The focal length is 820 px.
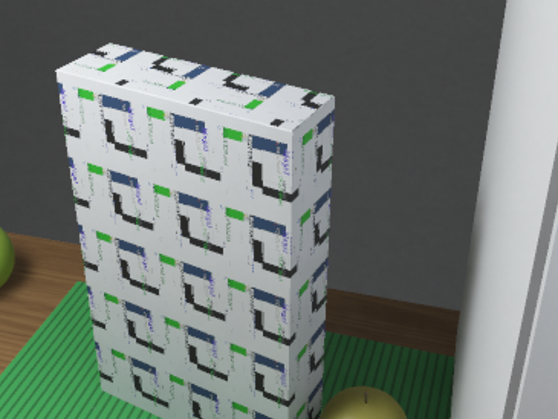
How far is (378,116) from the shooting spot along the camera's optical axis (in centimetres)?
289.2

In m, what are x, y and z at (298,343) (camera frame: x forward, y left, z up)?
(0.595, -0.014, -0.096)

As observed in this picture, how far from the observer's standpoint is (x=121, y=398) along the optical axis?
71.8cm

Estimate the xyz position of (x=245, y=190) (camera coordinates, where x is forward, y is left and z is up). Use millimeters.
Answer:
(529, 22, 12)

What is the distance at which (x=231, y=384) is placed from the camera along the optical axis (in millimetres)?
632

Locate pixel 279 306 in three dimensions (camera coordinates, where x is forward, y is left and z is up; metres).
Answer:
(0.565, 0.000, -0.066)

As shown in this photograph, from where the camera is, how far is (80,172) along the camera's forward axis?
602mm

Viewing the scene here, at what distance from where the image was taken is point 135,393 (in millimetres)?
704

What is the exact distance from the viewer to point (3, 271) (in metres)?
0.81

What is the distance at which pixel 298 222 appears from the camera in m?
0.53

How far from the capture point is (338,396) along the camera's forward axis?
64.4cm

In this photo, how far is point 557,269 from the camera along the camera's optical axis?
0.25 m
